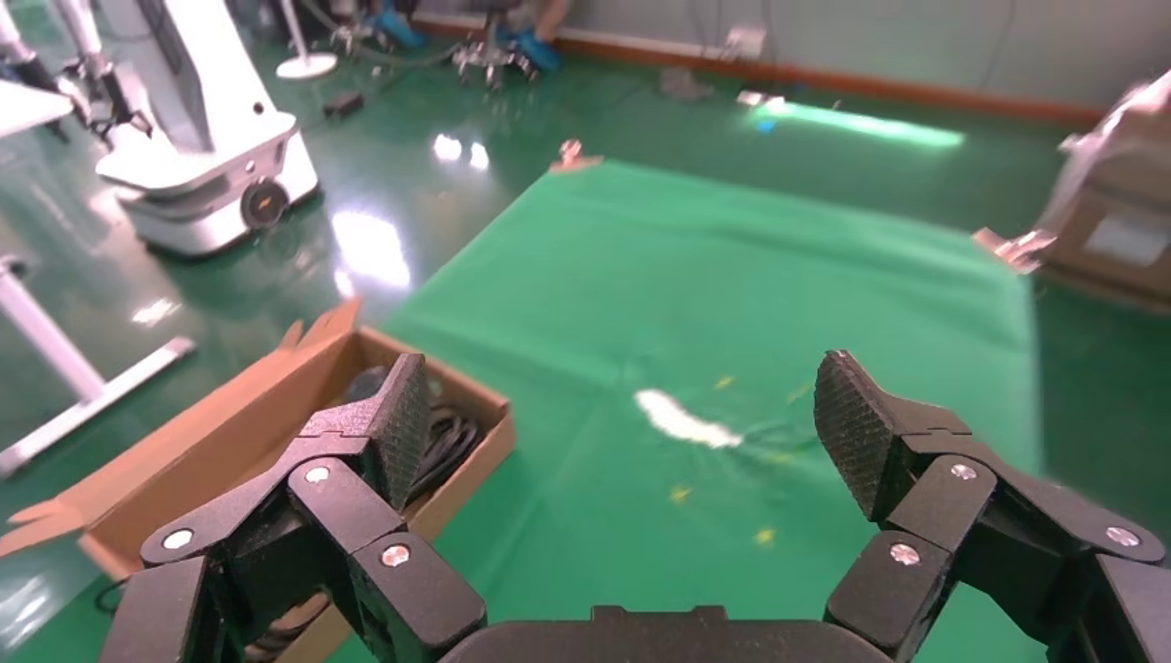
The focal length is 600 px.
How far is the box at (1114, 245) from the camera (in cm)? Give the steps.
Actual size: about 26.5 cm
Edge pixels: (1104, 293), (1124, 201)
Size in pixels = sqrt((1124 - 1104)^2 + (293 - 201)^2) = 94 px
Distance from the camera = focal length * actual size / size in pixels = 600 * 26.5 / 94 = 169.1 cm
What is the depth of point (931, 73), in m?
2.58
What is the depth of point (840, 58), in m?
2.73
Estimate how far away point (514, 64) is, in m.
3.28
